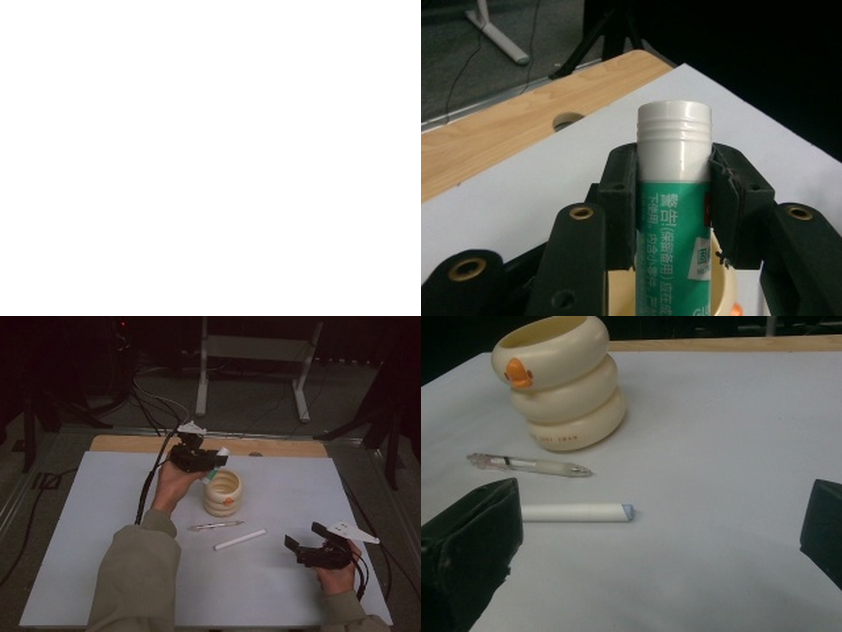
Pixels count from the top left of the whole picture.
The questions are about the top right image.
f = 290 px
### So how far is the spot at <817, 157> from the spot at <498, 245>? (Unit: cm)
43.5 centimeters or so.

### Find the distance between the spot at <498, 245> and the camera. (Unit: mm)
Somewhere near 243 millimeters.

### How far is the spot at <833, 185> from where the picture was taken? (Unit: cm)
Looks like 38.4 centimeters.

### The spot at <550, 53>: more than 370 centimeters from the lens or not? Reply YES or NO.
NO

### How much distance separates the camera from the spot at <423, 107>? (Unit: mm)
Its depth is about 1159 millimeters.

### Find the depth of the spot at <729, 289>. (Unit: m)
Roughly 0.158 meters.

